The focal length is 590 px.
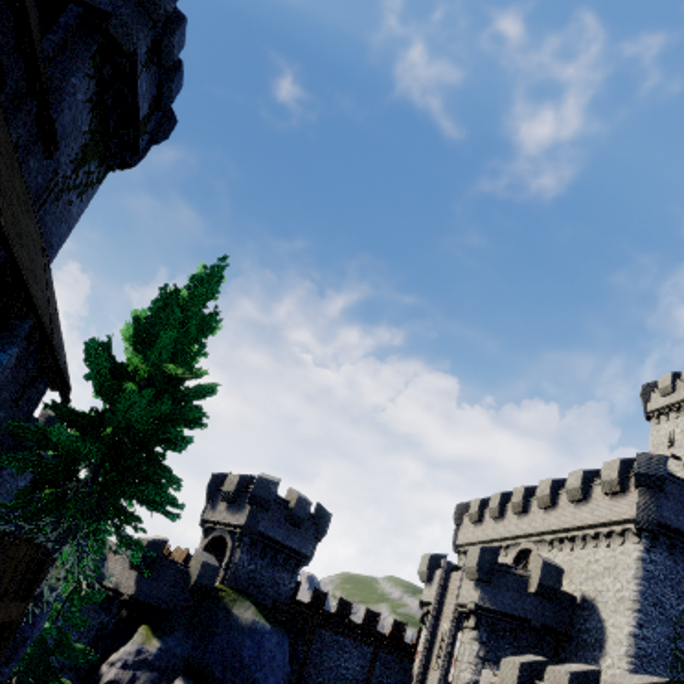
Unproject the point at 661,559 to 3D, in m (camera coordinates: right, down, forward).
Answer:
(15.51, 10.82, 29.76)

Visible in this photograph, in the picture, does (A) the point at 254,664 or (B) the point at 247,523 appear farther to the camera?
(B) the point at 247,523

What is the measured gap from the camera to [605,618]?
29860 mm

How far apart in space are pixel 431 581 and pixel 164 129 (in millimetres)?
31826

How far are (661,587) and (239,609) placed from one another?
21.4 m

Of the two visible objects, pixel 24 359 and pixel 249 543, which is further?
pixel 249 543

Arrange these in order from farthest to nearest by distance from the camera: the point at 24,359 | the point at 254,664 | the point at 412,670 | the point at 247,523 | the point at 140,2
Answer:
1. the point at 412,670
2. the point at 247,523
3. the point at 254,664
4. the point at 140,2
5. the point at 24,359

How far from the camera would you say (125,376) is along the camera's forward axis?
16925 millimetres

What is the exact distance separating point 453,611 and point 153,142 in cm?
3018

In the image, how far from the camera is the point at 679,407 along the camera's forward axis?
49.9 meters

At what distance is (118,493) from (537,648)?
25.6 metres

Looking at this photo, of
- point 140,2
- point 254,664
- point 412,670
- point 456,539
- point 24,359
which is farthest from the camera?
point 456,539

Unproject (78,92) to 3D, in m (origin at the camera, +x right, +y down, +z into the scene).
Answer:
(-8.74, -8.11, 19.11)

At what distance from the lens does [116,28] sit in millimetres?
19797

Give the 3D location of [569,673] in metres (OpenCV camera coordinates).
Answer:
(7.70, 11.47, 20.31)

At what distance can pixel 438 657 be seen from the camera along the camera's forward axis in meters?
34.8

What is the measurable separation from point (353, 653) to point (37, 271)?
33023 mm

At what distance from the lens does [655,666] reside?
90.2ft

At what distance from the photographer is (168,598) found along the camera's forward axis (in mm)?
31258

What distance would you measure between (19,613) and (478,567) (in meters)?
27.4

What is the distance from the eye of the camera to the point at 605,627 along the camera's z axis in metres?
29.6

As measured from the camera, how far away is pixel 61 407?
653 inches

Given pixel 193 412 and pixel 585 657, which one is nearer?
pixel 193 412
